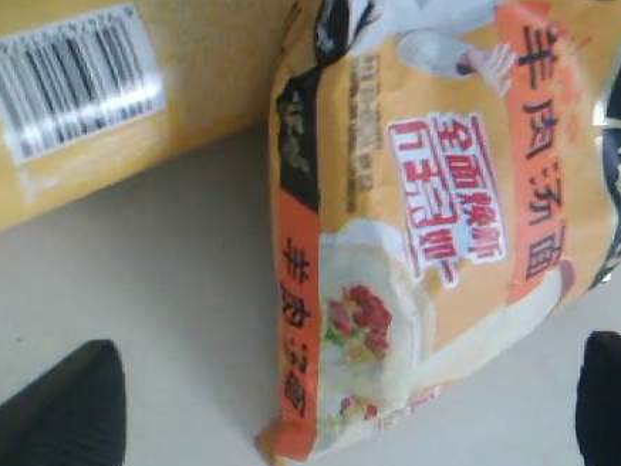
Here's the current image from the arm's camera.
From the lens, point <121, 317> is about 208 millimeters away.
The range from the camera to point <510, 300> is 196 millimeters.
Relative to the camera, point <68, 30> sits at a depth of 148 millimeters.
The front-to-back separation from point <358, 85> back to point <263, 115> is 54 millimeters.
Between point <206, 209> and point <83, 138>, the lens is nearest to point <83, 138>.
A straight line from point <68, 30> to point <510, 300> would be 132 millimeters long.
